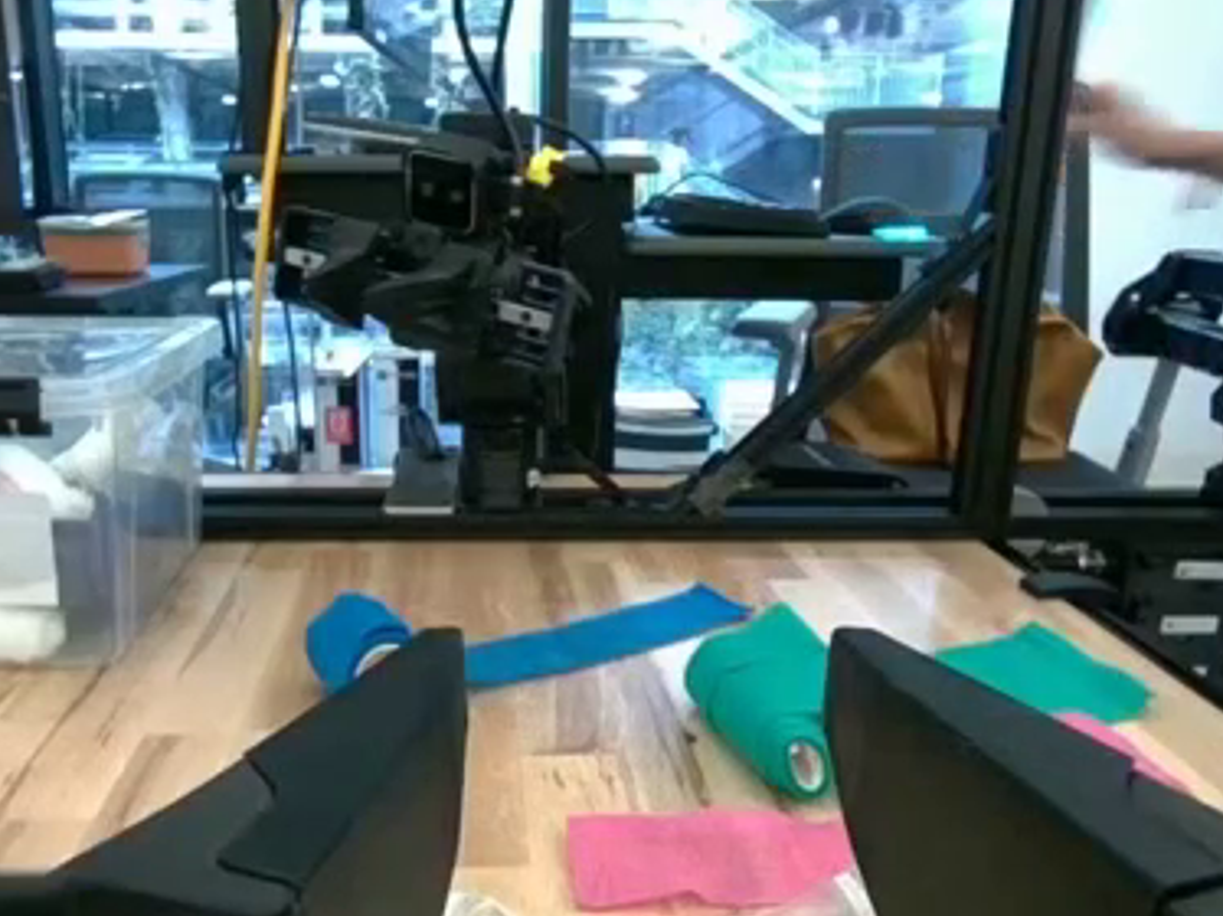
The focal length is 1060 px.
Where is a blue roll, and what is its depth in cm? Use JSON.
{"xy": [354, 629], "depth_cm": 54.4}
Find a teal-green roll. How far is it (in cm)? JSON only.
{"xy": [760, 665], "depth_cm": 49.9}
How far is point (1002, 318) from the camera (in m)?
0.764
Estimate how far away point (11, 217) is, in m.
3.111
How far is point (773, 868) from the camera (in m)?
0.411
